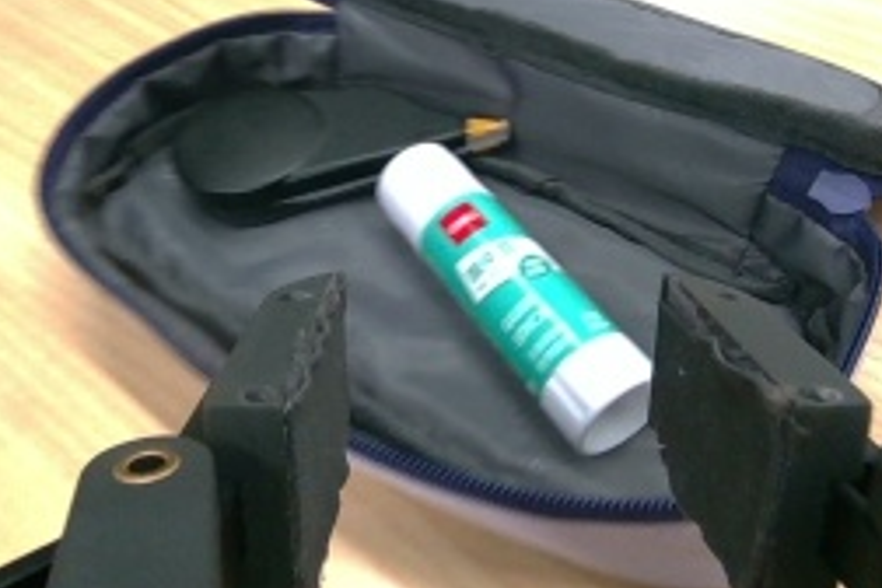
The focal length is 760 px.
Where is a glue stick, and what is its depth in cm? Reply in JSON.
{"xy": [509, 292], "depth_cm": 18.1}
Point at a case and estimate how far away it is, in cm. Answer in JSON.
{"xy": [750, 225], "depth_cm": 20.2}
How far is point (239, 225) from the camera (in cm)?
22.9
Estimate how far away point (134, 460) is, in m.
0.066
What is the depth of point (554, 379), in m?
0.168
